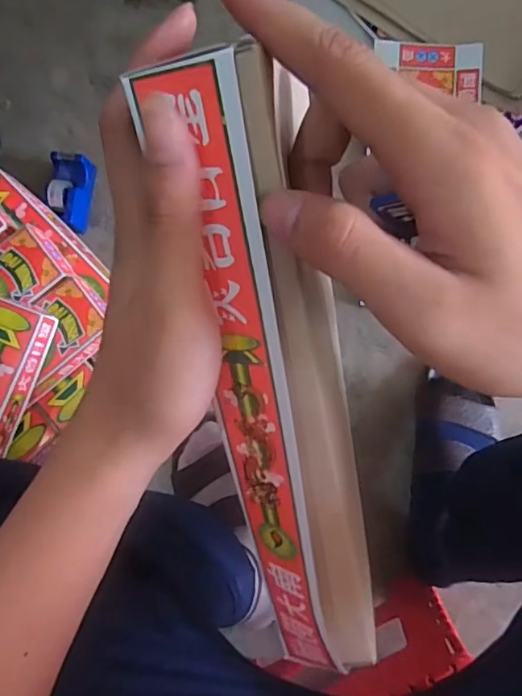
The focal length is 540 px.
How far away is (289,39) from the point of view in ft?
0.518

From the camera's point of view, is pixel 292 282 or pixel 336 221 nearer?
pixel 336 221

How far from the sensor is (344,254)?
0.514ft

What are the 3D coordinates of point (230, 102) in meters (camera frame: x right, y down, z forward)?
(-0.009, -0.077, 0.169)

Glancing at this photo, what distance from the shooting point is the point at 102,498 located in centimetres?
21.1

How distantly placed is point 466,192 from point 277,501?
153 mm

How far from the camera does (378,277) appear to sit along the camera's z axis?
15.6 centimetres

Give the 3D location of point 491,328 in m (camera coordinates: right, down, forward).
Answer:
(0.068, -0.006, 0.158)

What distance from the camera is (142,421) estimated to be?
201 millimetres

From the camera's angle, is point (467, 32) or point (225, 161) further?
point (467, 32)

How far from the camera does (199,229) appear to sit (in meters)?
0.185

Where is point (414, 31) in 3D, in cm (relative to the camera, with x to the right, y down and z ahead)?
(22.4, -46.1, 78.5)

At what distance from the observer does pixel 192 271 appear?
185 millimetres

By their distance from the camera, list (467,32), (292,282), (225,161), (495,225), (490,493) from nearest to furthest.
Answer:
(495,225), (225,161), (292,282), (490,493), (467,32)

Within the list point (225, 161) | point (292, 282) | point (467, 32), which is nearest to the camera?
point (225, 161)

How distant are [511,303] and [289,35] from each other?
0.332ft

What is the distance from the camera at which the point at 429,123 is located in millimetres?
154

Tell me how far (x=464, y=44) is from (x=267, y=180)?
74.1 centimetres

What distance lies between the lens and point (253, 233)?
185 millimetres

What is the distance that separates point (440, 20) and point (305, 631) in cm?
83.3

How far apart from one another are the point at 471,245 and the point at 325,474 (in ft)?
0.404

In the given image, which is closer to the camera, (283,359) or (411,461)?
(283,359)

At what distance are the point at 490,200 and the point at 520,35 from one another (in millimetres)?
781
